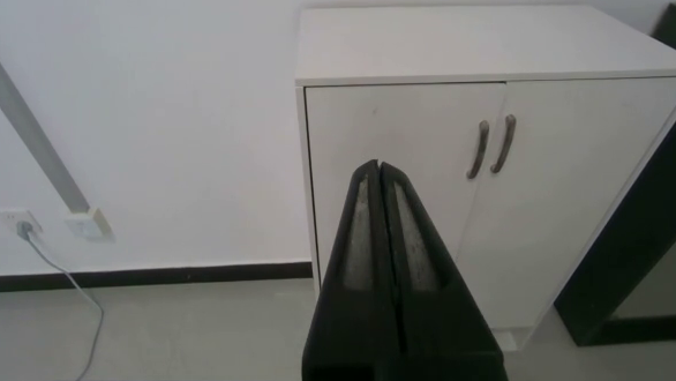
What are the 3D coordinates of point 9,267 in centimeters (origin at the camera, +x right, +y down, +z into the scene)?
(-83.6, 19.6, 97.6)

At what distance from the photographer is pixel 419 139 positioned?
453 mm

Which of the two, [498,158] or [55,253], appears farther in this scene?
[55,253]

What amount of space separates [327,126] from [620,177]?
42.8 cm

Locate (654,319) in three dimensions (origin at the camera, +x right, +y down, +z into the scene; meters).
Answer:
(0.769, 0.312, 0.884)

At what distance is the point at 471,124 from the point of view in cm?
44.4

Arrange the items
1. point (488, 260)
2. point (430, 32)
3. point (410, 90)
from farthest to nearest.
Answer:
point (488, 260) → point (430, 32) → point (410, 90)

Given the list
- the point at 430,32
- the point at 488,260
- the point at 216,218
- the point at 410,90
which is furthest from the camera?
the point at 216,218

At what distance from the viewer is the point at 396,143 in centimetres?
45.4

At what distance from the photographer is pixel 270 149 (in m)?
0.77

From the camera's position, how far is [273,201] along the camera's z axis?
86.5cm

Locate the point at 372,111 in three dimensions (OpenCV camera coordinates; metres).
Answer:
(0.038, -0.089, 0.422)

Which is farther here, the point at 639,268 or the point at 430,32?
the point at 639,268

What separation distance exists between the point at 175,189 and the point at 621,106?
80.2 cm

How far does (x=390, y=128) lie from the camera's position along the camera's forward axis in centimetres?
44.0

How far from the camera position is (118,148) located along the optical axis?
752mm

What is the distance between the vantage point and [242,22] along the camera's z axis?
61.0cm

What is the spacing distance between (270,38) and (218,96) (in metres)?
0.15

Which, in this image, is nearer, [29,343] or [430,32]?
[430,32]

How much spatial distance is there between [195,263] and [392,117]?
30.40 inches

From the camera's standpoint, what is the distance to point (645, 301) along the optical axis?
82.3 cm

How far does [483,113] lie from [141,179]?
69.6cm

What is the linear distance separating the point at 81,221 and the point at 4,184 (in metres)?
0.16
